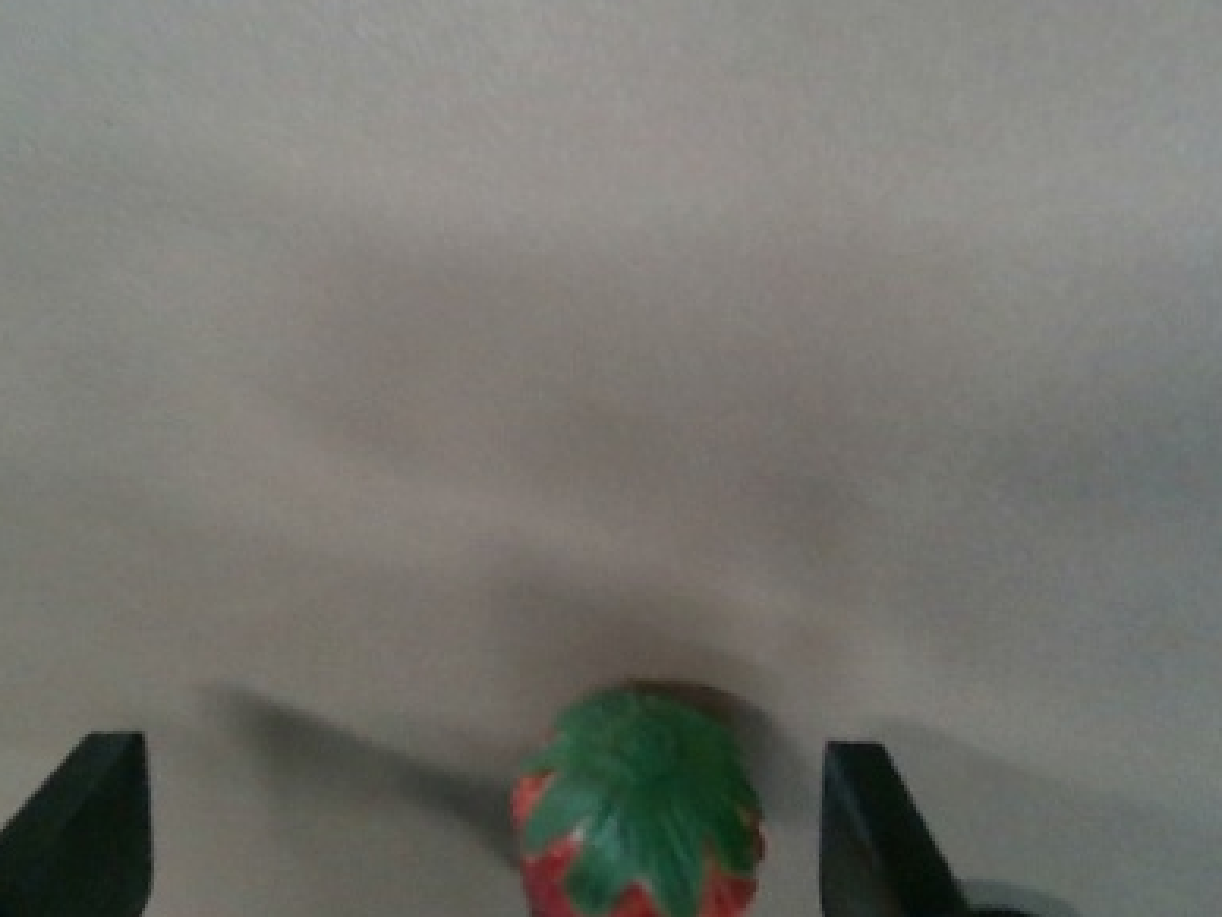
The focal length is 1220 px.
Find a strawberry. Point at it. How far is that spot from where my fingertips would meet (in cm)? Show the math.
Where the fingertips would meet: at (497, 773), depth ≈ 16.4 cm
Strawberry: at (637, 805), depth ≈ 14.0 cm
Forward = object depth - fingertip depth = 14.0 - 16.4 = -2.4 cm
Right of the fingertips ≈ 1.8 cm
Down from the fingertips ≈ -0.5 cm
Total distance = √(forward² + right² + down²) = √((-2.4)² + 1.8² + (-0.5)²) = 3.0 cm
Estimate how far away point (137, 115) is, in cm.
15.3
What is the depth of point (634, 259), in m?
0.151
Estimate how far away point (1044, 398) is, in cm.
14.9
